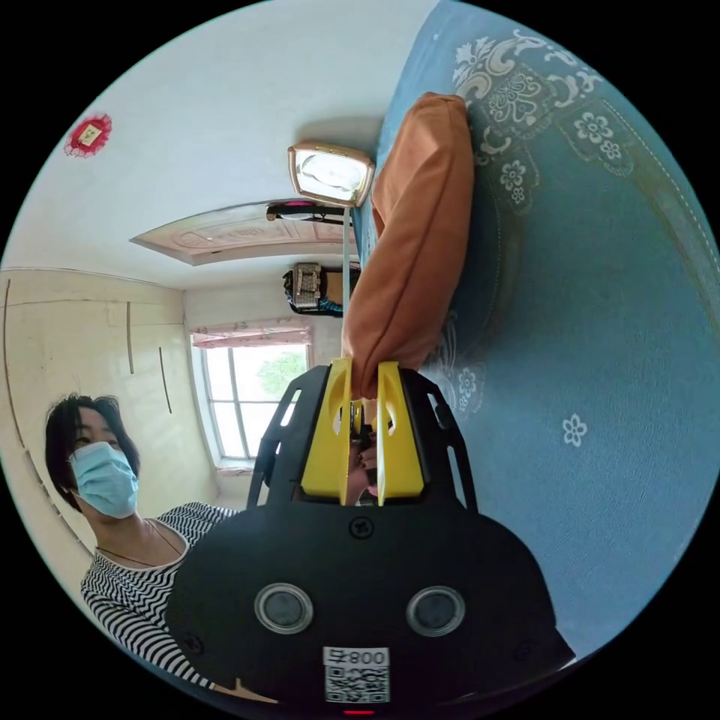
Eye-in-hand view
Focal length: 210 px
Range to pixel x=194, y=393 (feet)?
8.5 feet
How far into the scene is pixel x=321, y=268, counting from the camera (feet)?
6.1 feet
Check the photo: how much farther is pixel x=229, y=499 than pixel x=304, y=181 (feet)?
7.0 feet
how far away is pixel x=479, y=471 from the camera in this shot
(Unit: feet)
0.6 feet
Find the real distance, not the image one, between pixel x=479, y=471 and pixel x=304, y=181. (Unit: feet)
3.2 feet
Between pixel x=328, y=208 and pixel x=321, y=268, how far is it (feet)?
3.3 feet
Pick the farther one: pixel x=310, y=307 or pixel x=328, y=208.
pixel x=310, y=307
I'm wondering how far pixel x=310, y=307 is from pixel x=229, y=499. (Unit: feet)
11.3 feet
